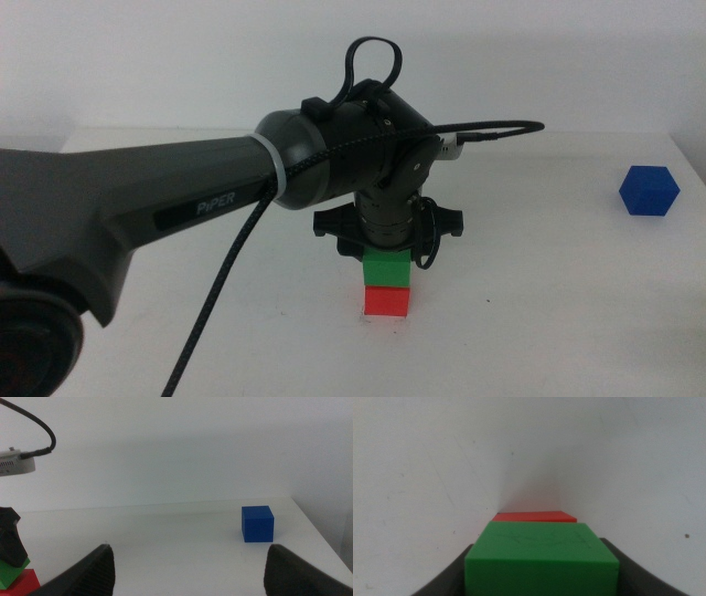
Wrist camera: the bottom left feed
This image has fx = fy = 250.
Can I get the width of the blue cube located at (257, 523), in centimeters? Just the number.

5.5

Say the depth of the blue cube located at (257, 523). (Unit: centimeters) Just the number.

44.6

